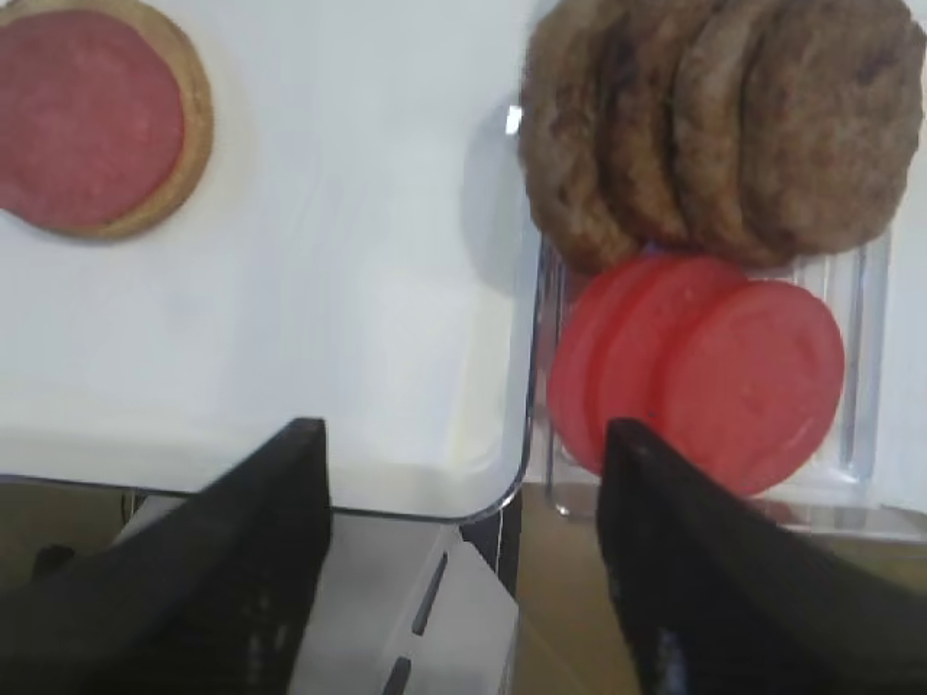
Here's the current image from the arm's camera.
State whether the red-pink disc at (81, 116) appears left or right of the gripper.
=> Left
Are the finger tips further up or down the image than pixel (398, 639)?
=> Up
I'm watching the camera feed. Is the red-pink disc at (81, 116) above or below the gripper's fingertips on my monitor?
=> Above
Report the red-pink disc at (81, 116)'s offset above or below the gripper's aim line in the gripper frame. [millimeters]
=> 43 mm up
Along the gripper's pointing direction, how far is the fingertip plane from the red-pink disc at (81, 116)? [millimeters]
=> ~170 mm
